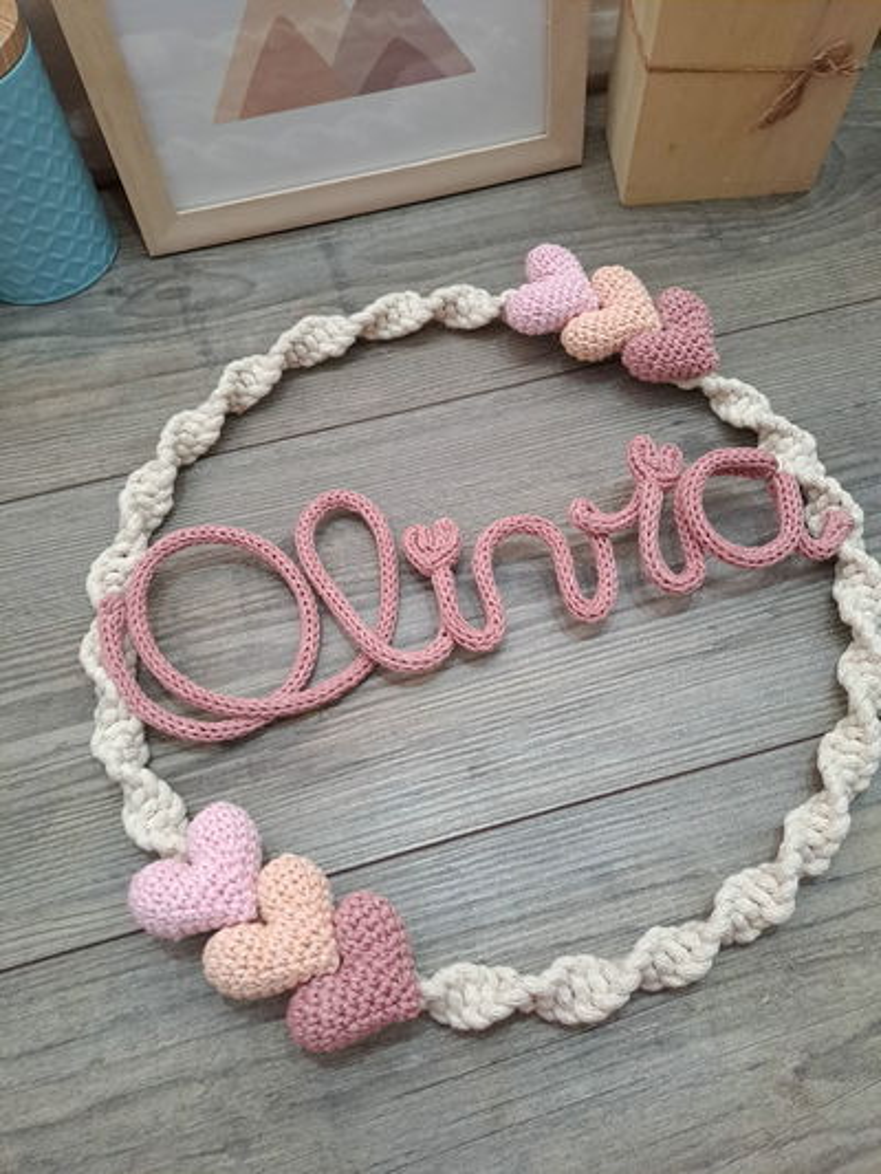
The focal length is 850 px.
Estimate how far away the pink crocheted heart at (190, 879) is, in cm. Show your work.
Edge pixels: (209, 805), (209, 933)
Actual size: about 4.3 cm
Size in pixels = 933 - 805 = 128 px
Distance = focal length * actual size / size in pixels = 850 * 4.3 / 128 = 28.6 cm
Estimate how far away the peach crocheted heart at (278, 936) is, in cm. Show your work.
Edge pixels: (270, 859), (270, 998)
Actual size: about 4.5 cm
Size in pixels = 998 - 859 = 139 px
Distance = focal length * actual size / size in pixels = 850 * 4.5 / 139 = 27.5 cm
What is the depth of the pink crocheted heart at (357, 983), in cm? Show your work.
Edge pixels: (355, 892), (355, 1046)
Actual size: about 4.9 cm
Size in pixels = 1046 - 892 = 154 px
Distance = focal length * actual size / size in pixels = 850 * 4.9 / 154 = 27.0 cm
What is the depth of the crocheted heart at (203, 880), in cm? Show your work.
Edge pixels: (209, 805), (209, 933)
Actual size: about 4.3 cm
Size in pixels = 933 - 805 = 128 px
Distance = focal length * actual size / size in pixels = 850 * 4.3 / 128 = 28.6 cm
